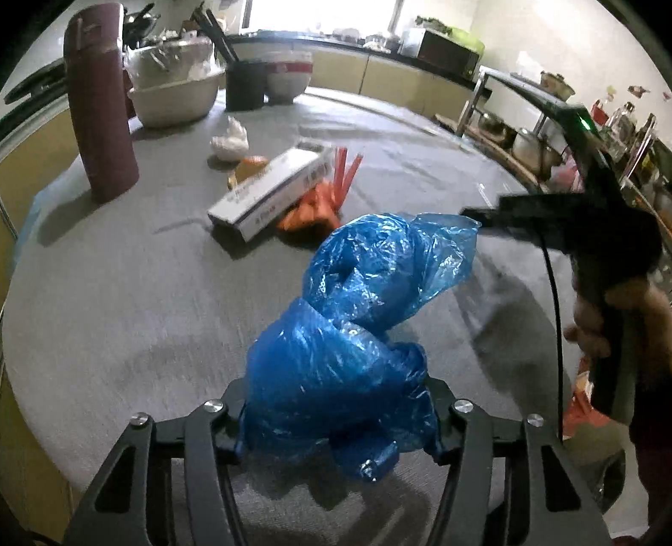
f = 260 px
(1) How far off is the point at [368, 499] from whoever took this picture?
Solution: 9.6 cm
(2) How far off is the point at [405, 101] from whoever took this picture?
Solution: 133.0 cm
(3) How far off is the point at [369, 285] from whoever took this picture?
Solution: 9.1 cm
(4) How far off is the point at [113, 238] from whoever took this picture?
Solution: 16.7 cm
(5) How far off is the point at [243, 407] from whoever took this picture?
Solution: 7.9 cm
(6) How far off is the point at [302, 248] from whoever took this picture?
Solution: 19.7 cm
